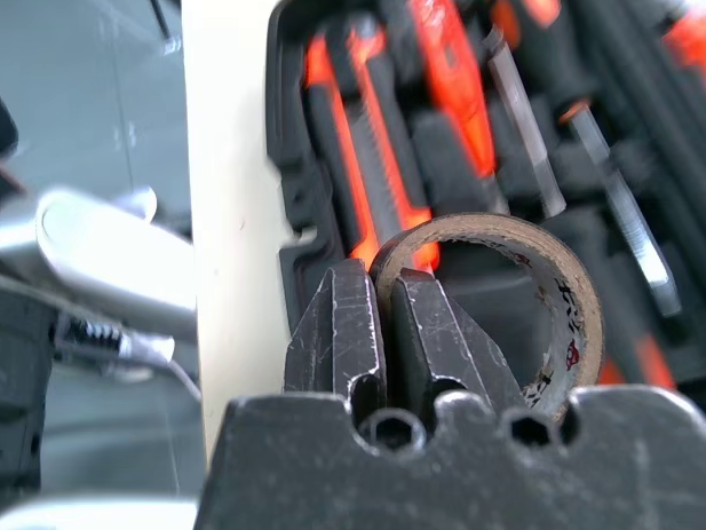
**Question:** Let me know the depth of the spot at pixel column 555, row 301. Answer in inches. Number only.
**Answer:** 4.1

**Question:** How far away from the viewer does the surface at column 267, row 329 sit? Answer in inches. Number only.
**Answer:** 6.6

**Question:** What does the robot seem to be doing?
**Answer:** Gripping a ring-shaped item over a toolbox

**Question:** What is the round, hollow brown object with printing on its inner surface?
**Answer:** A roll of tape

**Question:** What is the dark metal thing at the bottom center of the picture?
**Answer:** The gripper

